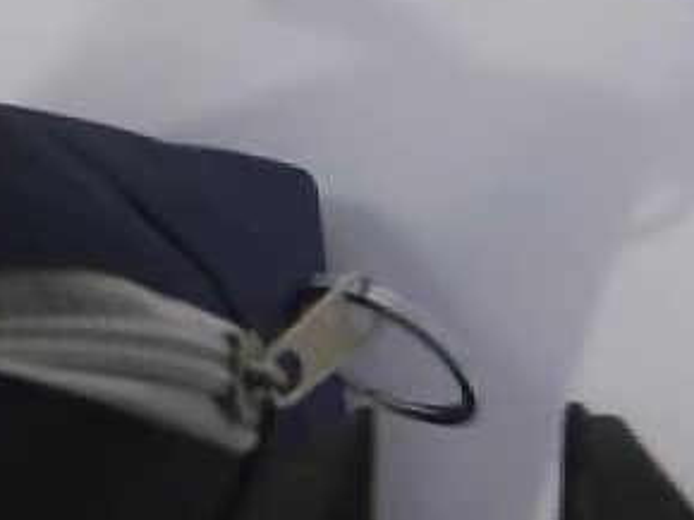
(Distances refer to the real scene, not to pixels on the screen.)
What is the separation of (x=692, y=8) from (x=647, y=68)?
0.62 inches

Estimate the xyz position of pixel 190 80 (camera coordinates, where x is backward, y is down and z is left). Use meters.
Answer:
(-0.283, -0.042, 0.037)

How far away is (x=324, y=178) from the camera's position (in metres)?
0.26

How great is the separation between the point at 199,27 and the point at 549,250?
0.10 metres

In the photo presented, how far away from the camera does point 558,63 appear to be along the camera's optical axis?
0.25 metres

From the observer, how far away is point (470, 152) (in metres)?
0.25

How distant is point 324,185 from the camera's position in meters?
0.26

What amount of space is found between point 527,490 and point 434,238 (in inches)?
2.25

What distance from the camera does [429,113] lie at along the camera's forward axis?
258 mm

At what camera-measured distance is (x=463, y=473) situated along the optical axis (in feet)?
0.75

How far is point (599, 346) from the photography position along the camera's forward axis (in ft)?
0.75

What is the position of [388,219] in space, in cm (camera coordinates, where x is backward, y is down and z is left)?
(-25.4, -0.9, -0.9)

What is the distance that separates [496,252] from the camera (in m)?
0.24

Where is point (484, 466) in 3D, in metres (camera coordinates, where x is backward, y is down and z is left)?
(-0.228, 0.040, -0.027)

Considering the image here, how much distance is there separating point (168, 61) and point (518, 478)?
13.2 cm

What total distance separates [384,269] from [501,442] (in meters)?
0.05

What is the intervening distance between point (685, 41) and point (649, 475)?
0.16 meters

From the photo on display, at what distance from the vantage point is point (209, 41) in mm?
284
